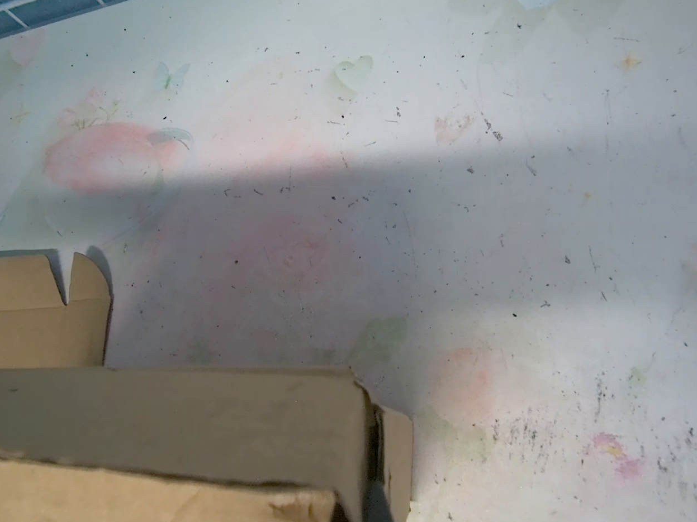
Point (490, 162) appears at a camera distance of 11.3 inches.
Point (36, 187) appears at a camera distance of 16.1 inches.
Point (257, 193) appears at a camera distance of 13.1 inches.
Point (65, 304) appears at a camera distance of 14.0 inches.
